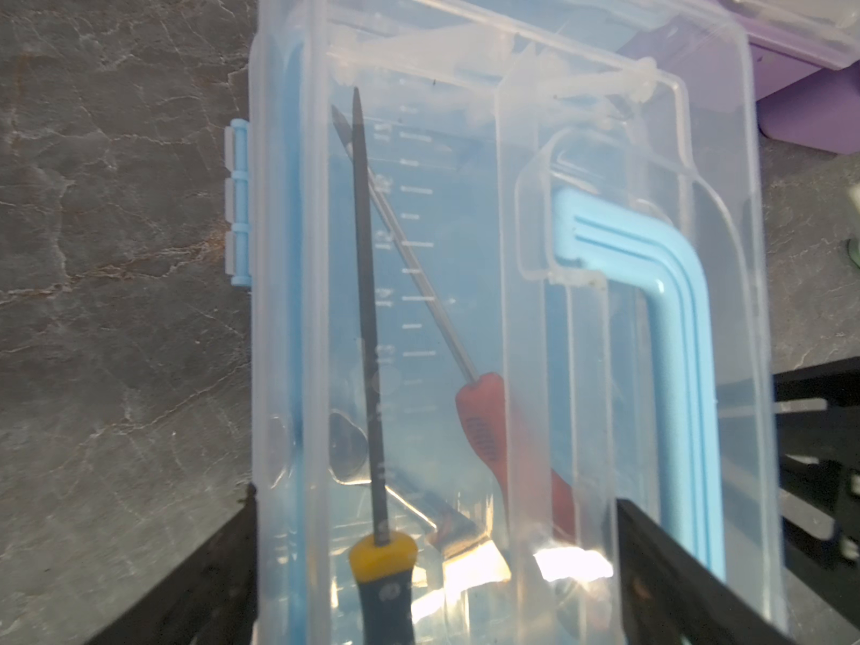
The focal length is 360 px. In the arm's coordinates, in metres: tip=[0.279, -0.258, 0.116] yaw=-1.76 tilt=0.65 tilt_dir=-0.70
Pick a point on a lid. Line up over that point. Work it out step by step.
Lid: at (828, 32)
Going straight down, the gripper lands at: (360, 438)
Offset right in the image ≈ 0.253 m
Offset up in the image ≈ 0.215 m
Image right, in the arm's axes = (cos(yaw), sin(yaw)) = (cos(-1.76), sin(-1.76)) = (-0.188, -0.982)
Image up, in the arm's axes = (-sin(yaw), cos(yaw)) = (0.982, -0.188)
Move = offset right × image right + offset up × image up = 0.253 × (-0.188, -0.982) + 0.215 × (0.982, -0.188) = (0.164, -0.289) m
Goal = tip + move = (0.279, -0.258) + (0.164, -0.289) = (0.443, -0.547) m
Distance to move = √(0.164² + (-0.289)²) = 0.332 m
Lined up to begin with (within 0.02 m)? 0.332 ≥ 0.02, so no
